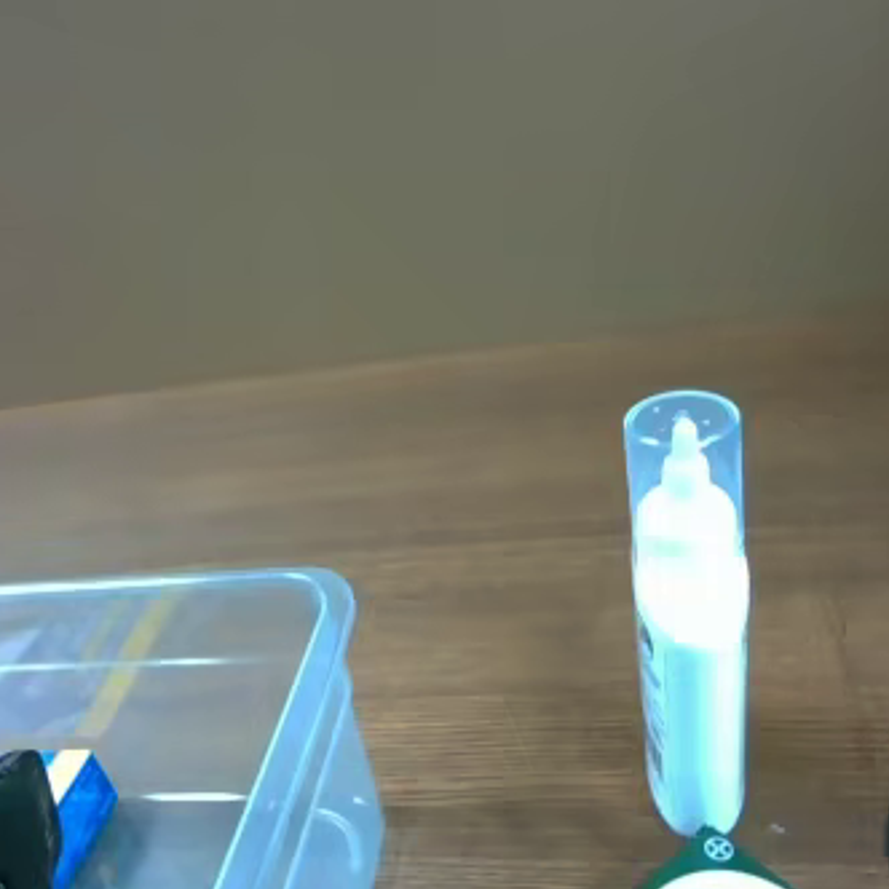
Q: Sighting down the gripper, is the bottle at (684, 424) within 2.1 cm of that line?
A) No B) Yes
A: A
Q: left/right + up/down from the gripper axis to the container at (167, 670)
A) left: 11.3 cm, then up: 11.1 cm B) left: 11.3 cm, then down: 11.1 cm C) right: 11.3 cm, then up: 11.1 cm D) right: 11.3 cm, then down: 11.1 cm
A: B
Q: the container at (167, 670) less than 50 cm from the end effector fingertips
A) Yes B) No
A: A
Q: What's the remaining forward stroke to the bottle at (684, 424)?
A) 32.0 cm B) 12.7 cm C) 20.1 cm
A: B
